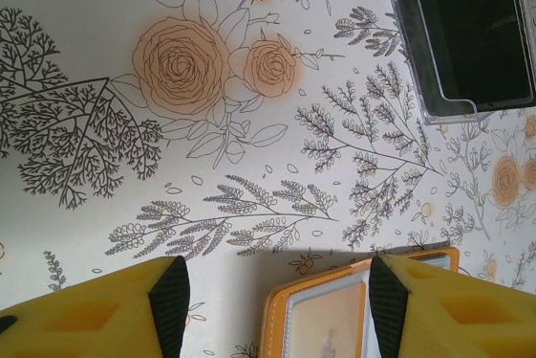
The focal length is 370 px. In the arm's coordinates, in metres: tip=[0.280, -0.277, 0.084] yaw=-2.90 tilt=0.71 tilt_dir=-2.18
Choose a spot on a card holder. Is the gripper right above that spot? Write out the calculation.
Card holder: pixel (316, 327)
Where the gripper would land: (184, 221)
Gap right in the image ≈ 0.060 m
Gap up in the image ≈ -0.058 m
Image right, in the arm's axes = (cos(yaw), sin(yaw)) = (cos(-2.90), sin(-2.90)) = (-0.971, -0.239)
Image up, in the arm's axes = (-sin(yaw), cos(yaw)) = (0.239, -0.971)
Move = gap right * image right + gap up * image up = 0.060 * (-0.971, -0.239) + (-0.058) * (0.239, -0.971) = (-0.072, 0.042) m
Target = tip + move = (0.280, -0.277) + (-0.072, 0.042) = (0.208, -0.235) m
Distance to move = sqrt((-0.072)^2 + 0.042^2) = 0.083 m
Lined up (within 0.02 m)? 0.083 >= 0.02, so no
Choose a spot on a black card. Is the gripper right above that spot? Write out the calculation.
Black card: pixel (479, 15)
Where the gripper would land: (184, 221)
Gap right in the image ≈ 0.142 m
Gap up in the image ≈ 0.094 m
Image right, in the arm's axes = (cos(yaw), sin(yaw)) = (cos(-2.90), sin(-2.90)) = (-0.971, -0.239)
Image up, in the arm's axes = (-sin(yaw), cos(yaw)) = (0.239, -0.971)
Move = gap right * image right + gap up * image up = 0.142 * (-0.971, -0.239) + 0.094 * (0.239, -0.971) = (-0.115, -0.125) m
Target = tip + move = (0.280, -0.277) + (-0.115, -0.125) = (0.165, -0.402) m
Distance to move = sqrt((-0.115)^2 + (-0.125)^2) = 0.170 m
Lined up (within 0.02 m)? 0.170 >= 0.02, so no
